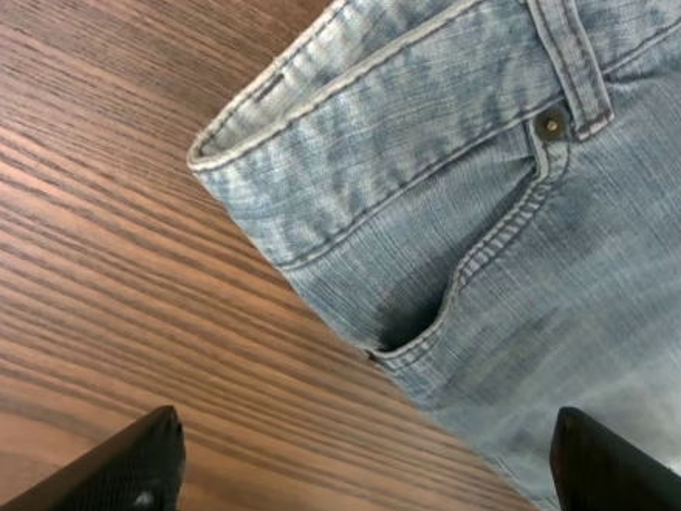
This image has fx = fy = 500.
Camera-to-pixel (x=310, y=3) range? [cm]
14.1

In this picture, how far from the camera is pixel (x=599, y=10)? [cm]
14.3

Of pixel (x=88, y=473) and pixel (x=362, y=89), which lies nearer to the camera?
pixel (x=88, y=473)

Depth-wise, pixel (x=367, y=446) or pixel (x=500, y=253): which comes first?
pixel (x=500, y=253)

